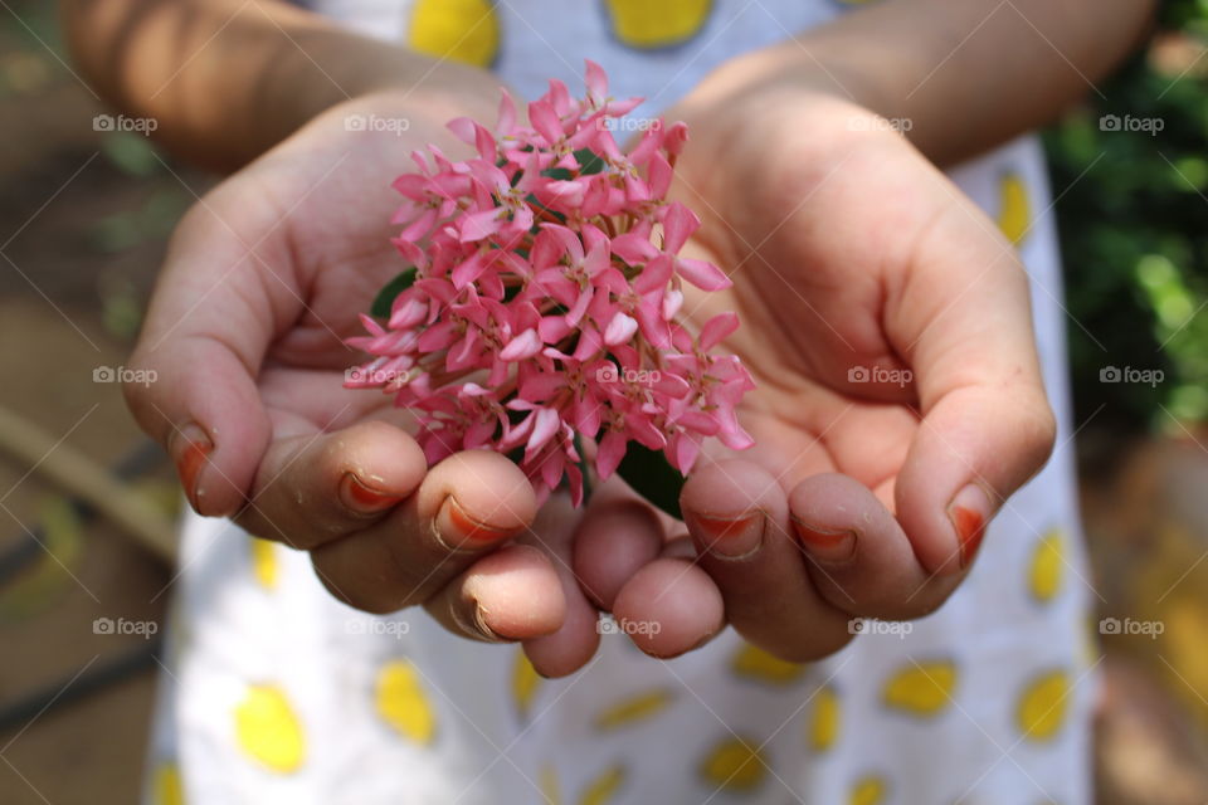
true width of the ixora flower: 6.8 cm.
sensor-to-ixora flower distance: 30.0 cm.
